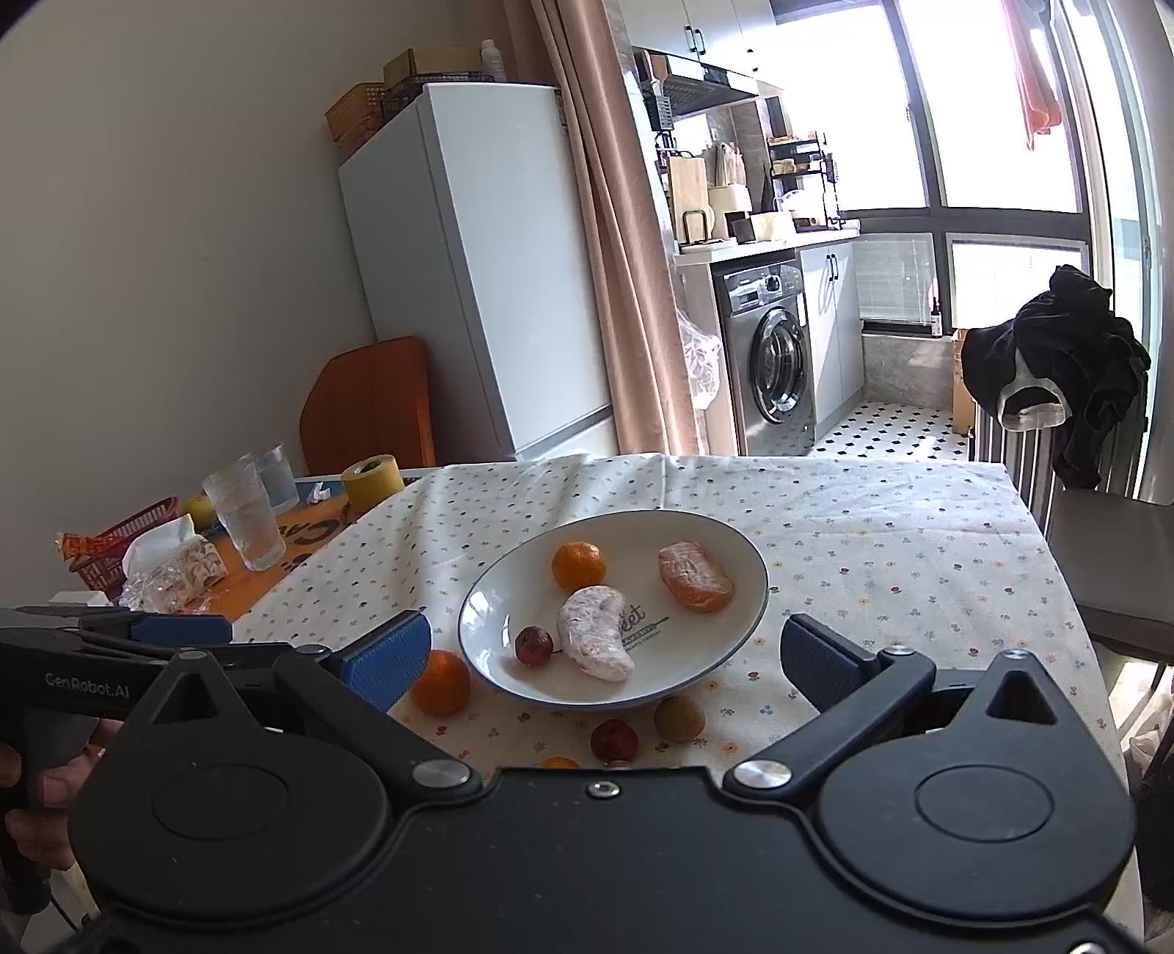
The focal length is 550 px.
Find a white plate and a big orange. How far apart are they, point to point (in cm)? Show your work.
White plate: at (674, 643), depth ~ 34.8 cm
Big orange: at (442, 690), depth ~ 32.0 cm
Offset across the image ~ 15.1 cm
Depth offset = 34.8 - 32.0 = 2.8 cm
Distance = sqrt(offset across the image**2 + depth offset**2) = sqrt(15.1**2 + 2.8**2) = 15.4 cm
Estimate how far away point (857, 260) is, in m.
2.492
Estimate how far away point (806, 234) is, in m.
2.138
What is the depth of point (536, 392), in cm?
125.2
